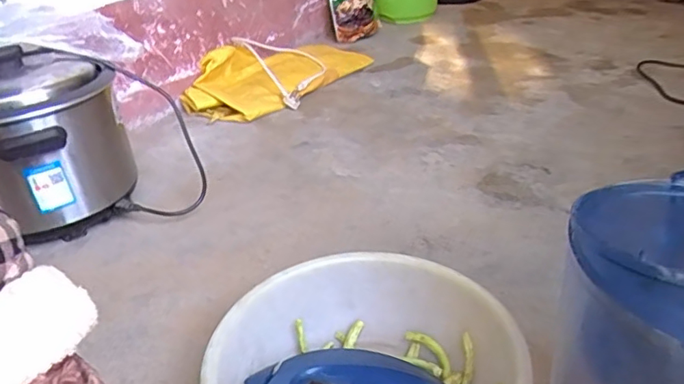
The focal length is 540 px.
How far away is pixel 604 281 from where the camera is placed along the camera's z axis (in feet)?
0.84

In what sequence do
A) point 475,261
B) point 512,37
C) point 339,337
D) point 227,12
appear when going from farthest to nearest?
point 512,37 → point 227,12 → point 475,261 → point 339,337

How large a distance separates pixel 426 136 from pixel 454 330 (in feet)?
1.78

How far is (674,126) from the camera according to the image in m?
1.01

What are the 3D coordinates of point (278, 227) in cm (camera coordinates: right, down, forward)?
(-9.2, 5.1, 78.0)

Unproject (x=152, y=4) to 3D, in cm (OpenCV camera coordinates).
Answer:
(-38.7, -38.3, 110.2)

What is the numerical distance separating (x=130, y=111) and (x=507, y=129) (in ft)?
2.47

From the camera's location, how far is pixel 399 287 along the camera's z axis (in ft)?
1.88

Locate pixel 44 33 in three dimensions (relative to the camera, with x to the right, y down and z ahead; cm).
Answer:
(-40.7, -21.7, 73.9)

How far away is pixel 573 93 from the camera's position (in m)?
1.15

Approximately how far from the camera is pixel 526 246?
27.54 inches

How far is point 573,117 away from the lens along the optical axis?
105.0cm

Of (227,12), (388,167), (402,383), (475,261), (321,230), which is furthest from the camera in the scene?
(227,12)

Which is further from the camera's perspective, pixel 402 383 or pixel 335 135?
pixel 335 135

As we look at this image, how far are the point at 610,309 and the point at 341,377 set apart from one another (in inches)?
11.10

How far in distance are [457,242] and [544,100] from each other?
55.1 centimetres

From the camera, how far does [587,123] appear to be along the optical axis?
1.03 meters

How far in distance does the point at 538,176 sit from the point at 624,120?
0.30m

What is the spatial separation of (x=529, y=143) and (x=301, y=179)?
0.41m

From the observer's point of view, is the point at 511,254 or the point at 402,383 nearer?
the point at 402,383

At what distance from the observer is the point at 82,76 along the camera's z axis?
757 mm

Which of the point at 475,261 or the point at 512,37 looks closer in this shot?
the point at 475,261

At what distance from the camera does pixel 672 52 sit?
138.5 centimetres
